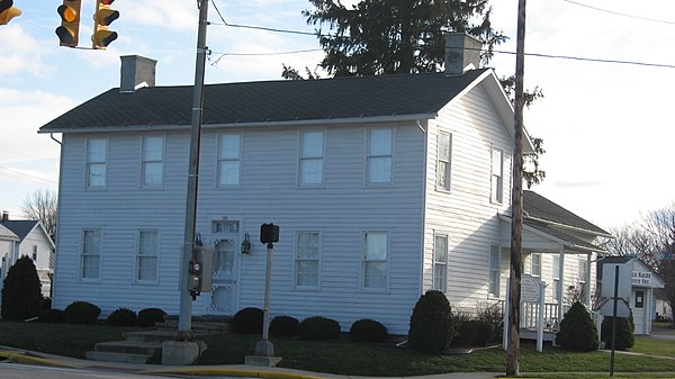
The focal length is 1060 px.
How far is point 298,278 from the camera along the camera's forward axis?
3081cm

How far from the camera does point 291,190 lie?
31.0 meters

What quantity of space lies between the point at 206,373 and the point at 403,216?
8490 mm

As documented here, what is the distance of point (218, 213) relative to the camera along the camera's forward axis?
3195 centimetres

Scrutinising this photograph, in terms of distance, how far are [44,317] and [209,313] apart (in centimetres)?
536

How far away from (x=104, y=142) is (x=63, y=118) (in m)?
1.94

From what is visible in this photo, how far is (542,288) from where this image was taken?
98.7 feet

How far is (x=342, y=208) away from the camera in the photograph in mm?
30250

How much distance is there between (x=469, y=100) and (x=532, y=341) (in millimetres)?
7485

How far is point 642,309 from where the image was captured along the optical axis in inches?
2071

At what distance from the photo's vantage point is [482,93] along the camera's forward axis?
3291 cm

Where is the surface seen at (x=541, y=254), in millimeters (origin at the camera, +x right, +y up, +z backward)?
(7047, -2252, -36719)

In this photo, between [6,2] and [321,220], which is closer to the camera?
[6,2]

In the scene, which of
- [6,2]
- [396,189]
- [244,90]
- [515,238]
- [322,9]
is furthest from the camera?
[322,9]

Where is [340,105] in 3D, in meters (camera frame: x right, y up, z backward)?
(0.08, 2.47, -31.12)

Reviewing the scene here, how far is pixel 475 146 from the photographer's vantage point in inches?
1271

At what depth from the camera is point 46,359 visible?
81.1 ft

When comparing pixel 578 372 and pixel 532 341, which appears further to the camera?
pixel 532 341

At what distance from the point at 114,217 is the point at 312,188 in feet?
23.0

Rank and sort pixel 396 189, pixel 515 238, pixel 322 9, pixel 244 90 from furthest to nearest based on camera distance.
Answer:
pixel 322 9 > pixel 244 90 > pixel 396 189 > pixel 515 238

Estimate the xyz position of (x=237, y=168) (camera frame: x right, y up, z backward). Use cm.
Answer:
(-299, 64, -3194)

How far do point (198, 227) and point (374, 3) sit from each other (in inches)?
775

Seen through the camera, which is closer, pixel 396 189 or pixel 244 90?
pixel 396 189
